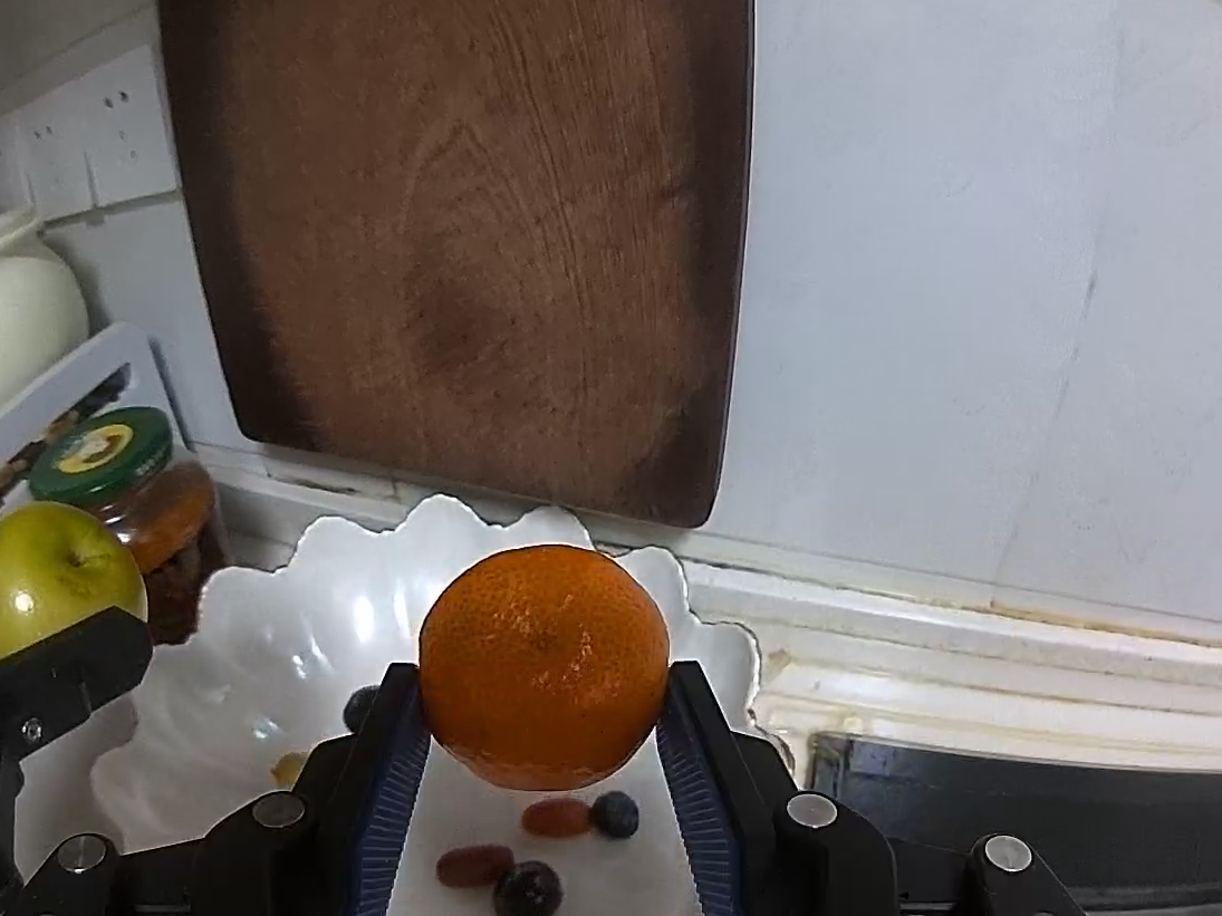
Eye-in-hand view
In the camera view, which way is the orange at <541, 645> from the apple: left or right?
Right
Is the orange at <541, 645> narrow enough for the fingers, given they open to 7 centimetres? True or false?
True
